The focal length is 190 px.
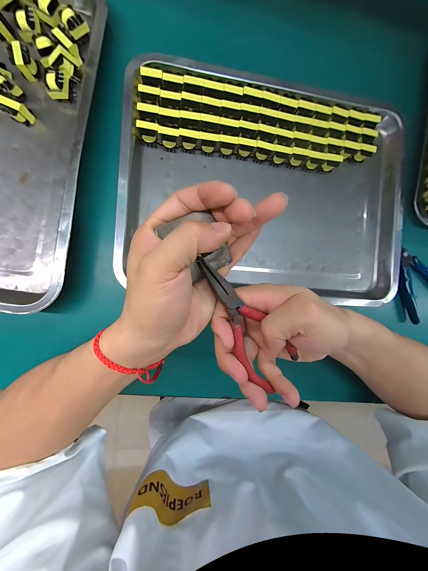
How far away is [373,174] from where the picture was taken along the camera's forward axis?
28.6cm

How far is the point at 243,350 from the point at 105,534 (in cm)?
20.2

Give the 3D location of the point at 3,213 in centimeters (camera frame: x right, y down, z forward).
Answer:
(-24.8, -8.5, 22.3)

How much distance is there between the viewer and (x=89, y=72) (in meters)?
0.209

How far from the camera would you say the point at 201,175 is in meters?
0.256

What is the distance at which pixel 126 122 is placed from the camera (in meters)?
0.222

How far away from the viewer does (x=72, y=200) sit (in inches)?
8.12

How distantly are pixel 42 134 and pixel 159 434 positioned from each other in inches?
20.95

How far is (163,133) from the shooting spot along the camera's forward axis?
0.738 ft

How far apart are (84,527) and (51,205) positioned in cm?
31.0

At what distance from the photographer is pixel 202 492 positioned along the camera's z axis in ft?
0.670

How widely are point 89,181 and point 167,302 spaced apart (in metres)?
0.207

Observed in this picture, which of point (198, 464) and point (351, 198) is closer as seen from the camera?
point (198, 464)

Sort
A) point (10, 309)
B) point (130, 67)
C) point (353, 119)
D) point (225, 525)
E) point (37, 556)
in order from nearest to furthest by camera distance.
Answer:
1. point (37, 556)
2. point (225, 525)
3. point (10, 309)
4. point (130, 67)
5. point (353, 119)

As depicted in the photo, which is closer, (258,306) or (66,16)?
(258,306)

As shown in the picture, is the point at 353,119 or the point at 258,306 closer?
the point at 258,306

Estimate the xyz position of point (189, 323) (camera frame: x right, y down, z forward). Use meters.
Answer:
(-0.019, 0.030, 0.148)

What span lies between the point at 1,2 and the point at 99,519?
520 mm

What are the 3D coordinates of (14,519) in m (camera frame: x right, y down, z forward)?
(-0.154, 0.181, 0.146)

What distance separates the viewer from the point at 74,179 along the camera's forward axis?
0.675 feet

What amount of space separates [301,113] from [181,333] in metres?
0.319

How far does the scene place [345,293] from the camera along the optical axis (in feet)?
0.930

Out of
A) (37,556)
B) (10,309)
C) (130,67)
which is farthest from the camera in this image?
(130,67)
